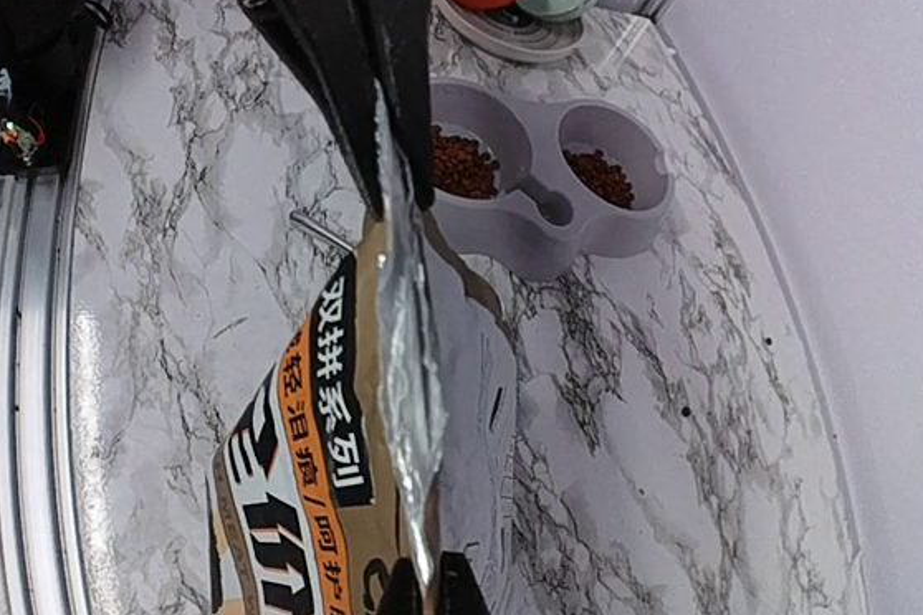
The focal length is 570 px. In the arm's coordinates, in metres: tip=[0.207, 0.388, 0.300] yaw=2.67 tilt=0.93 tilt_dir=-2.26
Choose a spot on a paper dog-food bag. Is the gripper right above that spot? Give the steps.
Paper dog-food bag: at (306, 516)
Going straight down, the gripper lands at: (429, 582)
Offset right in the picture ≈ -0.018 m
Offset up in the picture ≈ 0.015 m
Picture right, in the arm's axes = (cos(yaw), sin(yaw)) = (cos(2.67), sin(2.67)) = (-0.891, 0.454)
Picture up, in the arm's axes = (-sin(yaw), cos(yaw)) = (-0.454, -0.891)
Move = offset right * picture right + offset up * picture up = -0.018 * (-0.891, 0.454) + 0.015 * (-0.454, -0.891) = (0.009, -0.022) m
New position = tip + move = (0.207, 0.388) + (0.009, -0.022) = (0.216, 0.366) m
Distance to move = sqrt(0.009^2 + (-0.022)^2) = 0.024 m
Lined up (within 0.02 m)? 0.024 >= 0.02, so no
